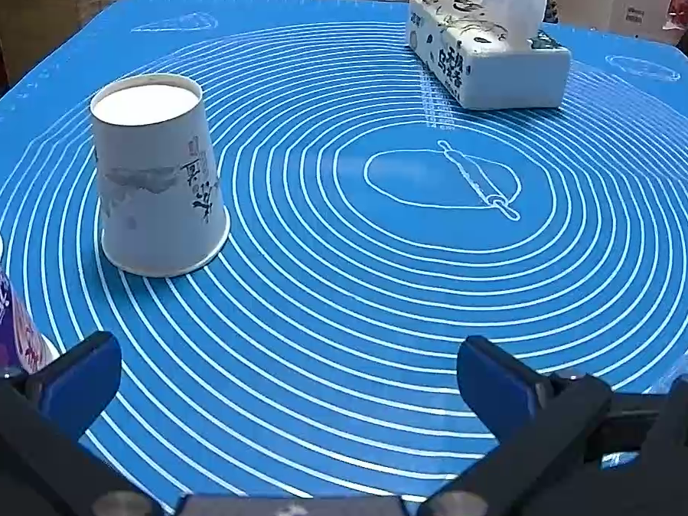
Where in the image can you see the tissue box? column 487, row 53
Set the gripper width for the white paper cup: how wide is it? Roughly 6 cm
